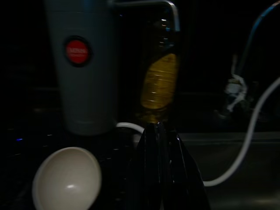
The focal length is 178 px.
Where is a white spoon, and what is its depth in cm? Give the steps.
Location: (66, 177)
Endpoints: (34, 178), (101, 178)
Apparent size = 101 - 34 = 67 px
True size ~ 7.2 cm
Depth = focal length * true size / apparent size = 178 * 7.2 / 67 = 19.1 cm
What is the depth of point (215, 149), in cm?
43.0
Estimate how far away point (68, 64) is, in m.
0.276
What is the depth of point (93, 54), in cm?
27.1
